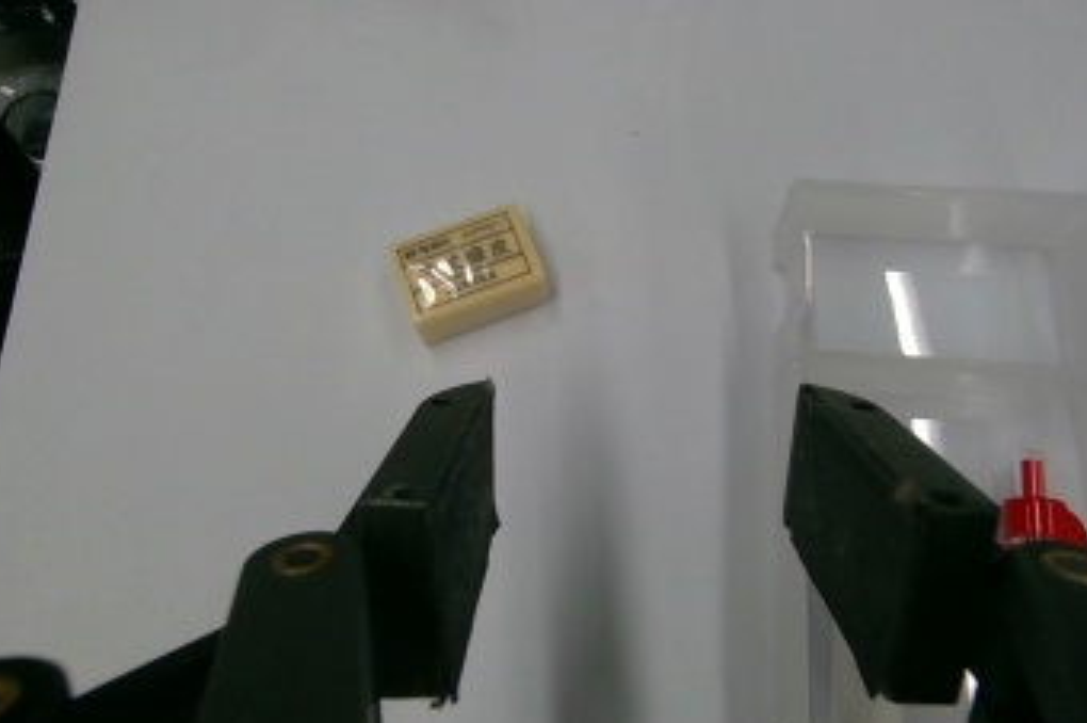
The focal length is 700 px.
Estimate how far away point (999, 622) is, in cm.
6.7
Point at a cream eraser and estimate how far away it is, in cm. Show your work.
Pixel: (468, 263)
Edge pixels: (408, 295), (535, 252)
Size in pixels = √((535 − 408)² + (295 − 252)²) = 134 px
Physical size ≈ 3.0 cm
Depth = focal length × physical size / size in pixels = 700 × 3.0 / 134 = 15.7 cm
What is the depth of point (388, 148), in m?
0.185
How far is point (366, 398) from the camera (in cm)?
16.3
